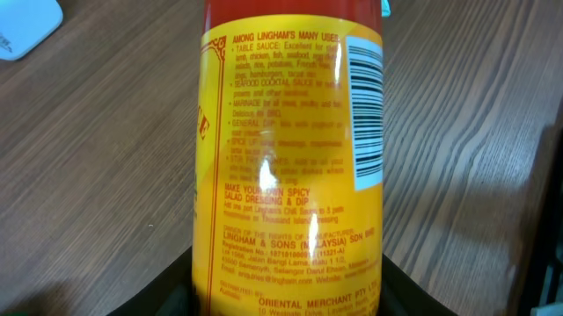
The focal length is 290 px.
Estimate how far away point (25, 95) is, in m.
0.300
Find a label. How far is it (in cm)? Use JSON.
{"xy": [288, 216], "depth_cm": 5.6}
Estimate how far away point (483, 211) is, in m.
0.308
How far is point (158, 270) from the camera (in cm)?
25.6
